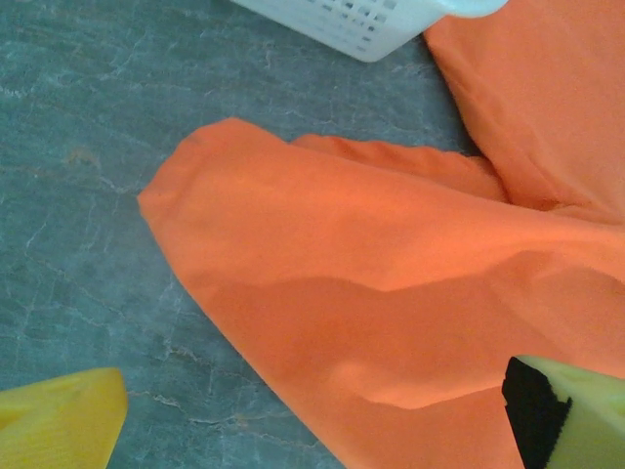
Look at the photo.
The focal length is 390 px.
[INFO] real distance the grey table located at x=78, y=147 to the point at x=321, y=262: 16 centimetres
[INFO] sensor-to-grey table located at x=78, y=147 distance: 23 centimetres
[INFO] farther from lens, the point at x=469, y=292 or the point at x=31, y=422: The point at x=469, y=292
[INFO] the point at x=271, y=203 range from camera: 22 centimetres
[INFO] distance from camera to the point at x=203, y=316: 22 centimetres
